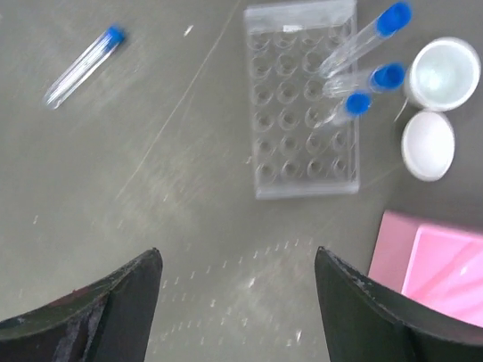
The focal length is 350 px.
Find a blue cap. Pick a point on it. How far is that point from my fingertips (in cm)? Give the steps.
Where the fingertips would meet: pixel (237, 257), depth ≈ 14.9 cm
Blue cap: pixel (396, 17), depth ≈ 18.4 cm
Forward = object depth - fingertip depth = 18.4 - 14.9 = 3.5 cm
Right of the fingertips ≈ 8.3 cm
Down from the fingertips ≈ -12.3 cm
Total distance = sqrt(forward^2 + right^2 + down^2) = sqrt(3.5^2 + 8.3^2 + (-12.3)^2) = 15.2 cm
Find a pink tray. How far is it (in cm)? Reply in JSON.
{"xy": [471, 277], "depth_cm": 28.8}
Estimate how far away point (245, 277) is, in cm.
30.5
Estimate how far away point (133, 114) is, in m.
0.289
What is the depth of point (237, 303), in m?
0.309
